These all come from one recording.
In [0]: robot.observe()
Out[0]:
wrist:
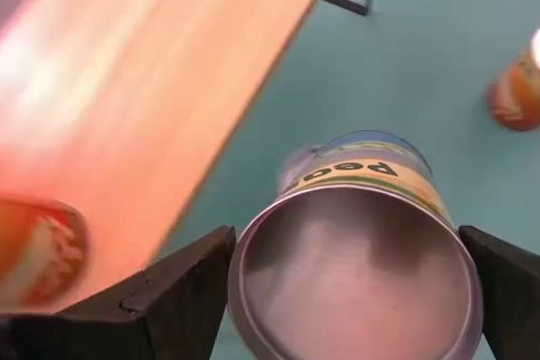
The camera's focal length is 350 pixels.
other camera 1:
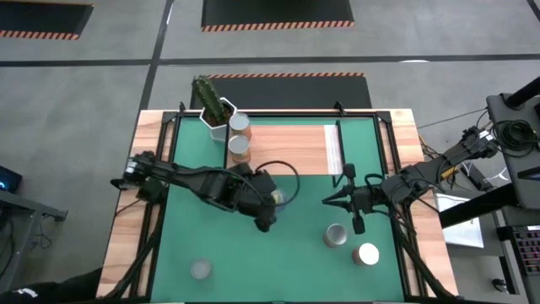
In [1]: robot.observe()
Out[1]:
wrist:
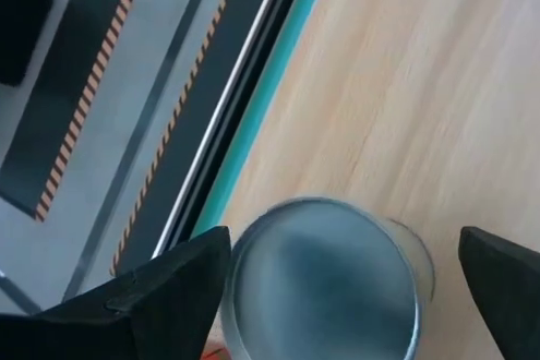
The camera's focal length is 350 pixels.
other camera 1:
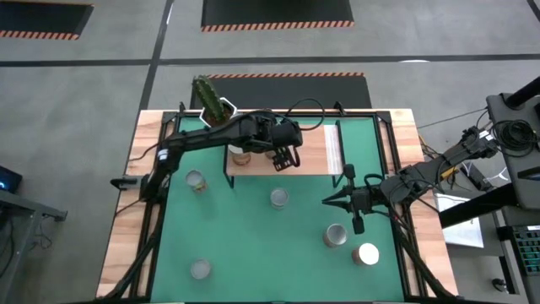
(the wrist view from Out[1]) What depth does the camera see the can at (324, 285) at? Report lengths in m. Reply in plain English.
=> That's 0.12 m.
